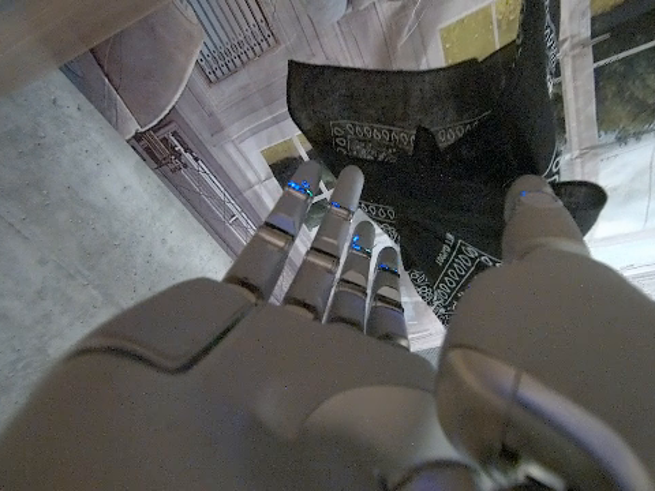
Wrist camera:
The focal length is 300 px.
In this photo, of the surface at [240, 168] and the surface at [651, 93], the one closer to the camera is the surface at [651, 93].
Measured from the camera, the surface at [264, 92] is 53.9 centimetres away.
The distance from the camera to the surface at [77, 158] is 61.4 centimetres.
